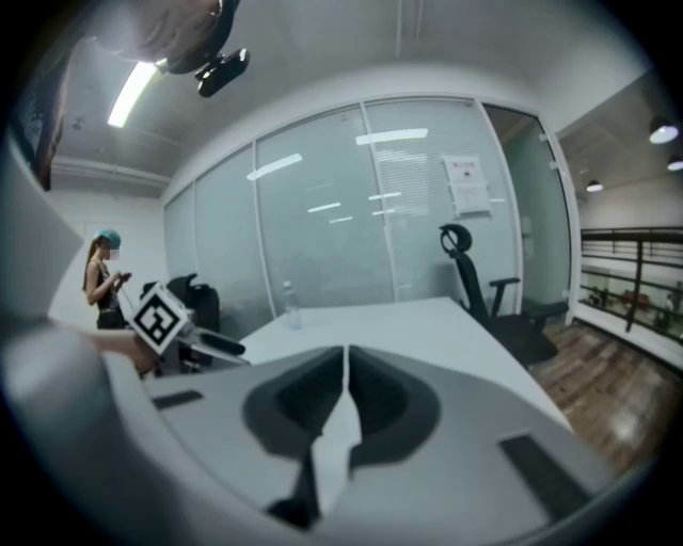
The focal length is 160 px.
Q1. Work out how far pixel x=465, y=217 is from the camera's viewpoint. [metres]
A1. Around 1.00m.

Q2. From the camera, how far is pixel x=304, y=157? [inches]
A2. Depth: 47in.

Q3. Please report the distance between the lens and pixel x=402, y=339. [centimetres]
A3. It's about 52cm away.

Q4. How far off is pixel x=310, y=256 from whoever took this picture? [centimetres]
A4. Estimated at 127cm.

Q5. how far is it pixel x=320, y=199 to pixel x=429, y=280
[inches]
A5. About 41in apart.

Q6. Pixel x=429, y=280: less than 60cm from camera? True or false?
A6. False.

